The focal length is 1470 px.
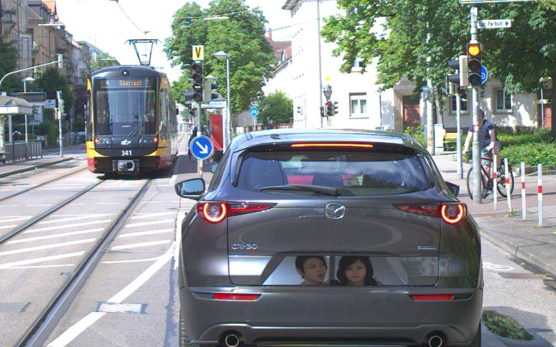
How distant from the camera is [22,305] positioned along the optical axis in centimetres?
1286

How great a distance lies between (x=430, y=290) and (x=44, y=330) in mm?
4112

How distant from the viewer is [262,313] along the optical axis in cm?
809

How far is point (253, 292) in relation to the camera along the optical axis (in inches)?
321

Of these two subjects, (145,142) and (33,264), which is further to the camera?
(145,142)

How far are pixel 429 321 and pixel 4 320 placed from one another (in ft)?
15.7

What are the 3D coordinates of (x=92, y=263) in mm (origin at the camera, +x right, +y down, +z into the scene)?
(-2086, 1005, 16633)

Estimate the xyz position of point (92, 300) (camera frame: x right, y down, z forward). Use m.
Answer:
(-1.64, 1.12, 13.06)

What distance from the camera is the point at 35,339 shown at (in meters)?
10.7

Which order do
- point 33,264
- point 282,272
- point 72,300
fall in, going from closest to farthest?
point 282,272 < point 72,300 < point 33,264

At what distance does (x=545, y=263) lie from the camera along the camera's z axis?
1697 centimetres

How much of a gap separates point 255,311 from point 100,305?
4.78 meters

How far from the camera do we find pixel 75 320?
38.3 feet

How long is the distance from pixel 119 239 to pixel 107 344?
9404 millimetres

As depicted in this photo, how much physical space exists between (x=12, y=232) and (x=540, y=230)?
25.3 ft

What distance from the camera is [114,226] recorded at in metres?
22.4

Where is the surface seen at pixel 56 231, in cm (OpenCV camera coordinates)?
(-331, 86, 2203)

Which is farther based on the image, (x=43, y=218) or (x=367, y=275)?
(x=43, y=218)

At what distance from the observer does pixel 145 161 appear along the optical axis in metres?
44.0

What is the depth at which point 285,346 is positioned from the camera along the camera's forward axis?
8.12 m

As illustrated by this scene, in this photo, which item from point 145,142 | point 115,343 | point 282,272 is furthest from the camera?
point 145,142

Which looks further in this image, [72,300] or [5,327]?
[72,300]

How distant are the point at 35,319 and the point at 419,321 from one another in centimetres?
463
